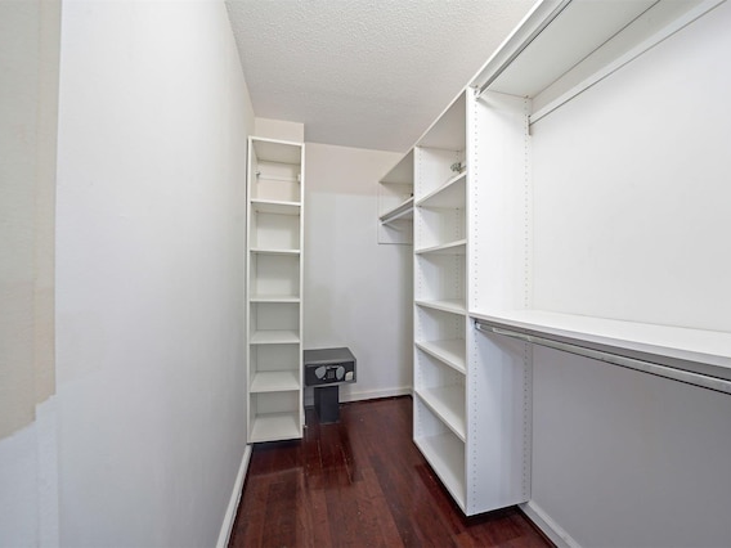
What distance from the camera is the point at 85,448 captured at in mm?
482

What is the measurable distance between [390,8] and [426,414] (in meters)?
2.33

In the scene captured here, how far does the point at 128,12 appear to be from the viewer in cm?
59

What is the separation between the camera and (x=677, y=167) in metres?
0.86

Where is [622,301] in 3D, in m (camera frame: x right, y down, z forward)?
(0.96, 0.10, 1.02)

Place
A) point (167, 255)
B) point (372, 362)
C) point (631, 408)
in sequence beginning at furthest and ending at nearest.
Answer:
1. point (372, 362)
2. point (631, 408)
3. point (167, 255)

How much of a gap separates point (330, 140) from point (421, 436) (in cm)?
257

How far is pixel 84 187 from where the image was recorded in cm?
48

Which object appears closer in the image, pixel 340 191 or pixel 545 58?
pixel 545 58

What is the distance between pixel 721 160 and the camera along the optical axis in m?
0.77

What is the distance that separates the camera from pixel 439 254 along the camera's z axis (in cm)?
202

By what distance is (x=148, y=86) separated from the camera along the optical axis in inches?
26.8

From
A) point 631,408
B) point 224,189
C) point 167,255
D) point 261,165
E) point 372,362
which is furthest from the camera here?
point 372,362

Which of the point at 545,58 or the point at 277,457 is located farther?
the point at 277,457

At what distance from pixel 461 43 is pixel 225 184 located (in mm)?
1437

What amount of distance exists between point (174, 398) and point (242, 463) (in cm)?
125

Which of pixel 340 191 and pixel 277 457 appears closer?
pixel 277 457

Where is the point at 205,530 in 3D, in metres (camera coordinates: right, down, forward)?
(-0.59, 0.95, 1.07)

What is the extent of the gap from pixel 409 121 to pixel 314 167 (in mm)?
966

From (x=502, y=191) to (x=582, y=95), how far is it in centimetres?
47

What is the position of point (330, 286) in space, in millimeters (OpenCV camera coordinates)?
(-329, 118, 2750)

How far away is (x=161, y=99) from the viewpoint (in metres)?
0.74

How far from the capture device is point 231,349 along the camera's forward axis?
1525mm
